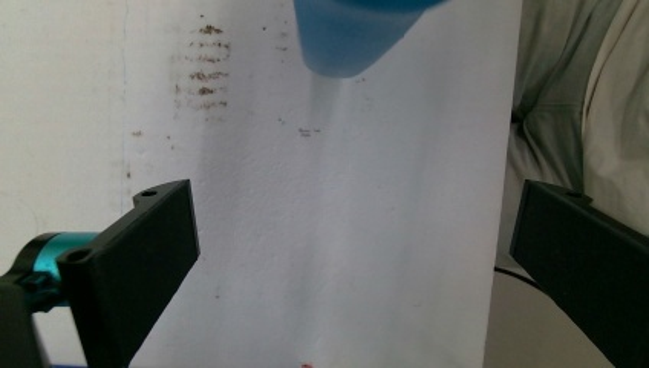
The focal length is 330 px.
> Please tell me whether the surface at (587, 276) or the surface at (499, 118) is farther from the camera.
the surface at (499, 118)
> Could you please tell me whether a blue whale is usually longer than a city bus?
Yes, an adult blue whale is usually longer than a typical city bus.
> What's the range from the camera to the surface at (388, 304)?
0.267 m
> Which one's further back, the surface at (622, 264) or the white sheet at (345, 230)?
the white sheet at (345, 230)
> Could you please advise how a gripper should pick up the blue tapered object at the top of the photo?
Close the jaws gently on opposite sides of it, using only enough force to keep it from slipping or being squashed.
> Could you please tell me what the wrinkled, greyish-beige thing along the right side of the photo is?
It is a piece of fabric with folds and seams, probably clothing.
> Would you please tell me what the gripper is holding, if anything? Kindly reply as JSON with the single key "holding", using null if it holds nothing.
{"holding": null}
